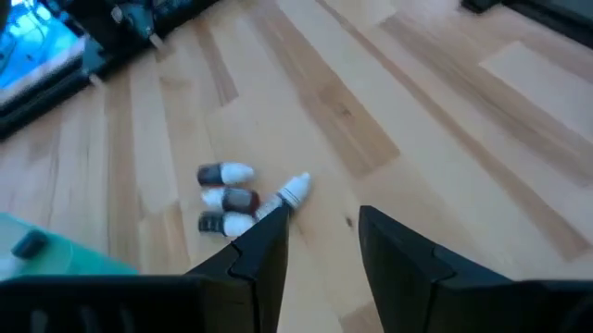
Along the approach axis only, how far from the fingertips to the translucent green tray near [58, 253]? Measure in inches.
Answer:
5.6 in along the approach axis.
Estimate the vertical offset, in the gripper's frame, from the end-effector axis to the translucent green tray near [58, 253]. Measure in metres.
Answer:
Shift 0.119 m down.
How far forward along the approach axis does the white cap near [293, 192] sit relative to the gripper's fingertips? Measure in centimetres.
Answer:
Still 9.6 cm.
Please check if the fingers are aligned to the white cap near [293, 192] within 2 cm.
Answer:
Nope.
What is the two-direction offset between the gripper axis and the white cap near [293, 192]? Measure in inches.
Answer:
It's 0.6 in left and 1.3 in down.
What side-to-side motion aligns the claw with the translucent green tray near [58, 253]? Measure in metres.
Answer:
I'd say 0.241 m left.
